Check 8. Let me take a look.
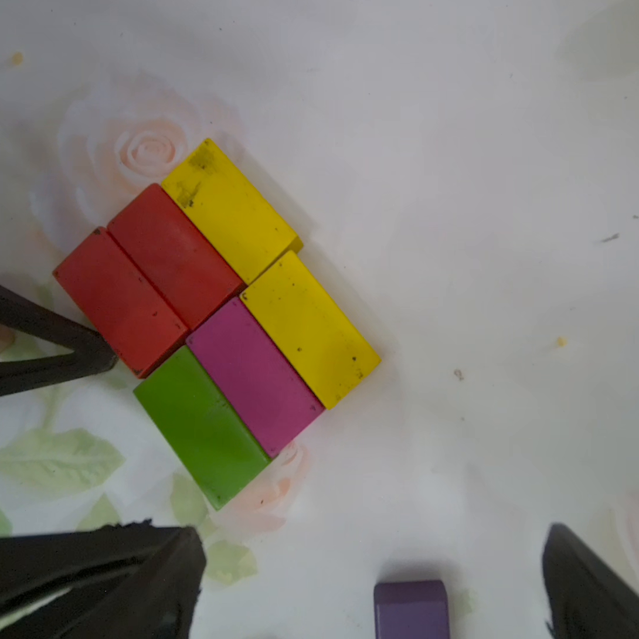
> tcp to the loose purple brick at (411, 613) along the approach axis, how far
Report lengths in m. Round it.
About 0.03 m.
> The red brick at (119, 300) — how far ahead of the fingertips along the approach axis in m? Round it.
About 0.09 m.
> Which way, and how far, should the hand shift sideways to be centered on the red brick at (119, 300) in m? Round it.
Left: 0.11 m.
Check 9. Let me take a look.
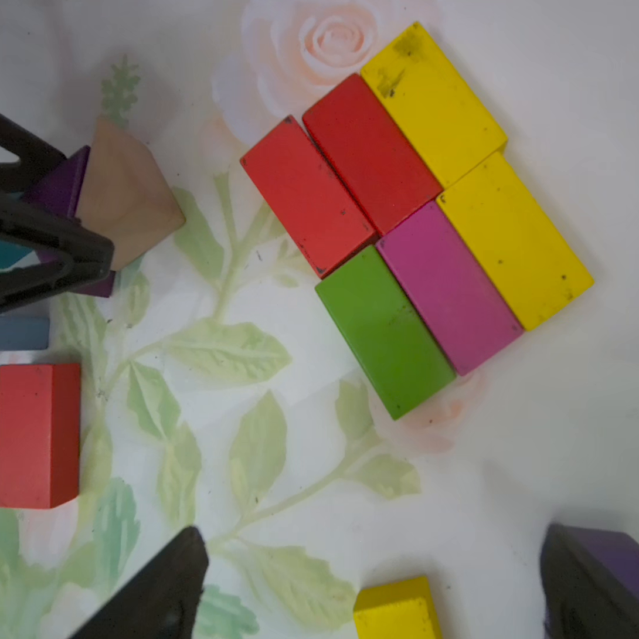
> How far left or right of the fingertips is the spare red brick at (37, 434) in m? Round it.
Left: 0.15 m.
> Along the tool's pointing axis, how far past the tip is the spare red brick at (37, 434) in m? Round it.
About 0.07 m.
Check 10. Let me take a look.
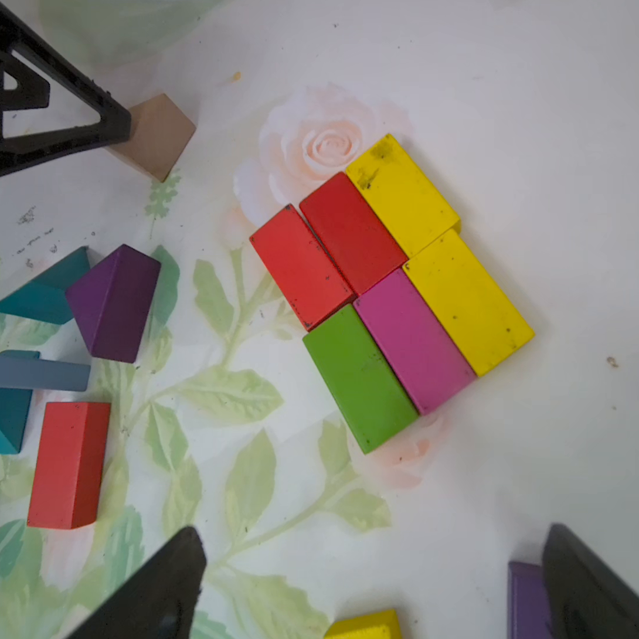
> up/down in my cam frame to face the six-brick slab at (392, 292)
Up.
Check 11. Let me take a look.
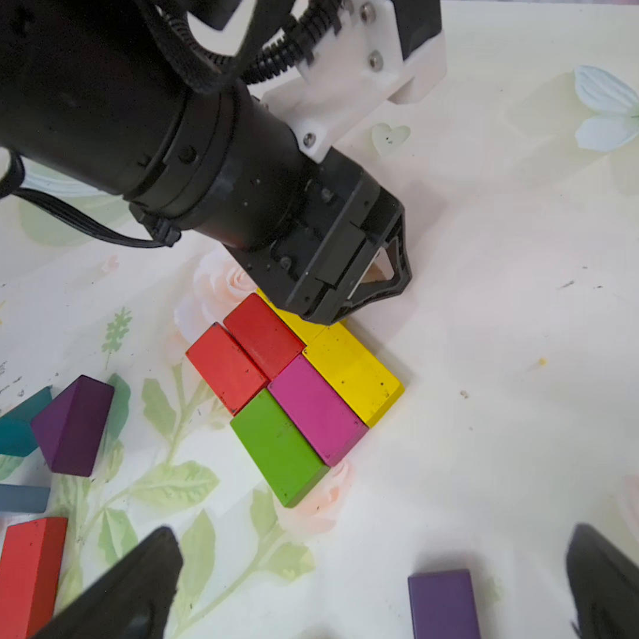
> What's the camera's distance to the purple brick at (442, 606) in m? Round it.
About 0.18 m.
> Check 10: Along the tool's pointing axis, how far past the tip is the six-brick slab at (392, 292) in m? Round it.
About 0.11 m.
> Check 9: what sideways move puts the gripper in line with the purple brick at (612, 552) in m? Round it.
Right: 0.09 m.
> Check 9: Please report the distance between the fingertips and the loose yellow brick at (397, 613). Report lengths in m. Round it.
About 0.08 m.
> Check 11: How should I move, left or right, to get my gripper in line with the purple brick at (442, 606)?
Right.
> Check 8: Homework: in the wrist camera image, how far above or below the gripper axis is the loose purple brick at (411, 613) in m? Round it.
Down: 0.08 m.
